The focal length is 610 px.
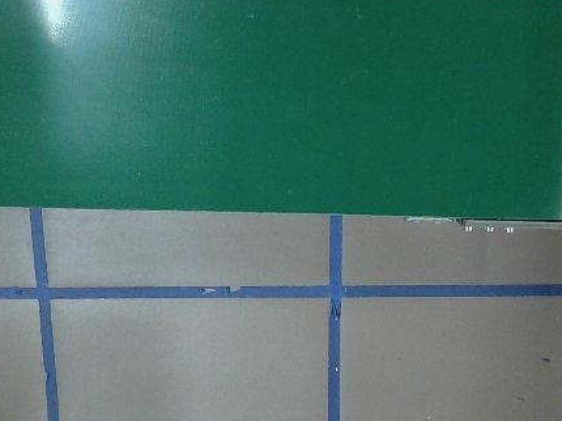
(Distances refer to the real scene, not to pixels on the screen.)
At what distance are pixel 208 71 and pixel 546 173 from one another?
0.787ft

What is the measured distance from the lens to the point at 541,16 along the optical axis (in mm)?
394

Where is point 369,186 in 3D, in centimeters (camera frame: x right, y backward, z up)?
(6.1, -41.7, 1.7)

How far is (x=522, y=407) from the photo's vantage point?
51.2cm

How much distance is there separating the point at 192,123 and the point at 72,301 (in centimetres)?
20.6

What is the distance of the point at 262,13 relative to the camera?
1.331ft

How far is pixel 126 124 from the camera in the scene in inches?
16.65

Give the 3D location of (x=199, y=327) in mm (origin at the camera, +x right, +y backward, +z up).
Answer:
(-69, -518, -100)

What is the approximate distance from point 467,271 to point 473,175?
113mm

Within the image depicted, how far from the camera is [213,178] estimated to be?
0.423 metres

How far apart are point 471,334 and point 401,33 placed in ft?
0.840

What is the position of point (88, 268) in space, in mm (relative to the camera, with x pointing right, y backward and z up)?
(-161, -515, -49)

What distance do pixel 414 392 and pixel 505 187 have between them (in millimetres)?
205

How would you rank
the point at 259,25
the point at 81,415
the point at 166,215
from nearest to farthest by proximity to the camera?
1. the point at 259,25
2. the point at 166,215
3. the point at 81,415

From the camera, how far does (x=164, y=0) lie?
0.409 metres

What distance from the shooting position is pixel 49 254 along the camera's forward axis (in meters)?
0.515

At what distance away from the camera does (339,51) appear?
406mm

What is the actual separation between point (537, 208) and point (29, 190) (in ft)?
1.159

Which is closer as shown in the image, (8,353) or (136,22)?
(136,22)

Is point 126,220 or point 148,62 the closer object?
point 148,62

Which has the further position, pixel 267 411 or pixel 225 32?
pixel 267 411

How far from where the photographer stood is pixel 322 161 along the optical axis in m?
0.417

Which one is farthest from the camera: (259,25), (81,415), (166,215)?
(81,415)
